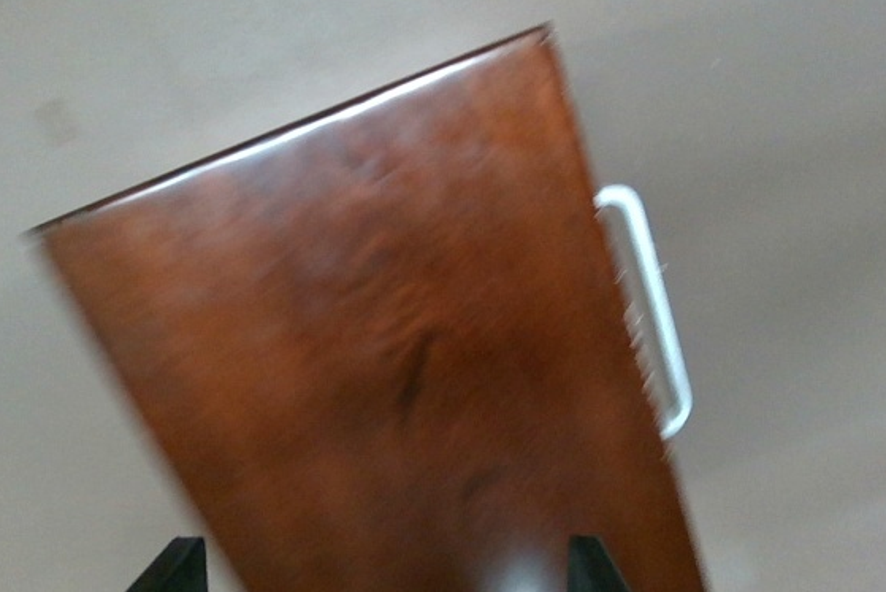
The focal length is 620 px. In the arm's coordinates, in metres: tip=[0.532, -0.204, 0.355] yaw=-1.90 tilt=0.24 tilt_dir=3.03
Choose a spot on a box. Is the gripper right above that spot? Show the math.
Box: pixel (390, 408)
Going straight down, the gripper lands at: (389, 349)
Error right in the image ≈ 0.000 m
Error up in the image ≈ -0.033 m
Image right, in the arm's axes = (cos(yaw), sin(yaw)) = (cos(-1.90), sin(-1.90)) = (-0.323, -0.946)
Image up, in the arm's axes = (-sin(yaw), cos(yaw)) = (0.946, -0.323)
Move = error right * image right + error up * image up = 0.000 * (-0.323, -0.946) + (-0.033) * (0.946, -0.323) = (-0.031, 0.011) m
New position = tip + move = (0.532, -0.204) + (-0.031, 0.011) = (0.501, -0.193) m
Distance to move = sqrt((-0.031)^2 + 0.011^2) = 0.033 m
Lined up (within 0.02 m)? 0.033 >= 0.02, so no
